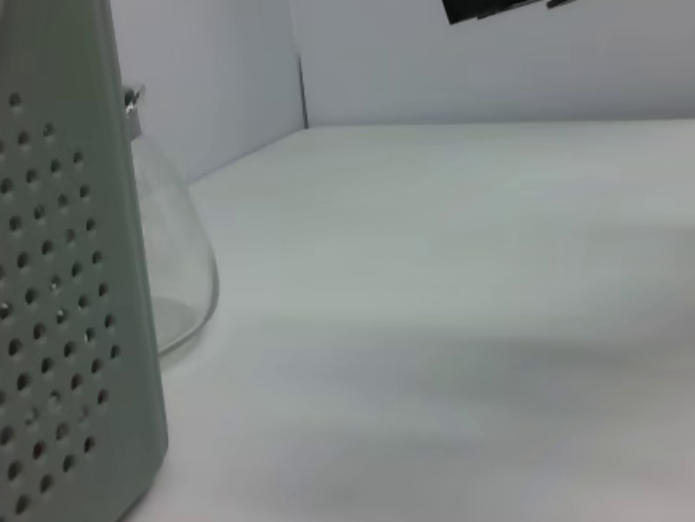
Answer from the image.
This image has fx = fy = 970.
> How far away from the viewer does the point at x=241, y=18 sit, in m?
roughly 0.793 m
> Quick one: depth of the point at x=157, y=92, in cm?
roughly 70.1 cm
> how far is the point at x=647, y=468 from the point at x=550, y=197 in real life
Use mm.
roughly 302 mm
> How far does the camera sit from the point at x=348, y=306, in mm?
roughly 472 mm
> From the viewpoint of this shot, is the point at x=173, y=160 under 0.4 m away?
no
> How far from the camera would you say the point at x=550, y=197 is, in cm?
roughly 59.9 cm
